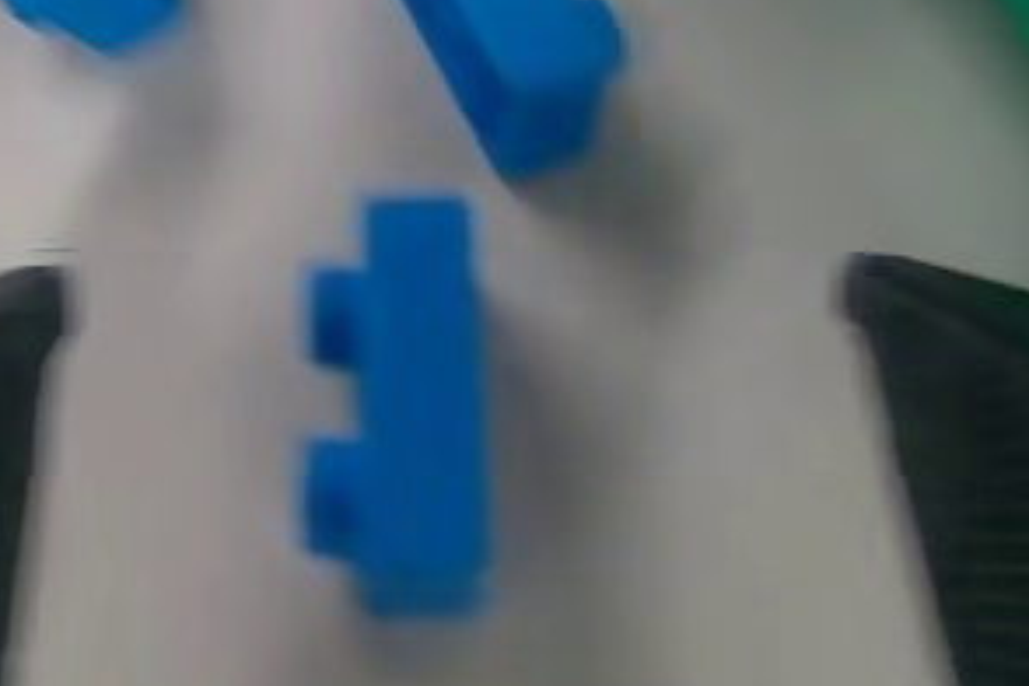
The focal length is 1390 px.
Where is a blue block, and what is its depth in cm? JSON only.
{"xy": [397, 502], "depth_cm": 9.9}
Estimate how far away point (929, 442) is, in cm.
8.6
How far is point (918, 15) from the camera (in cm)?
13.9
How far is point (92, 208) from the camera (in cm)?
13.0
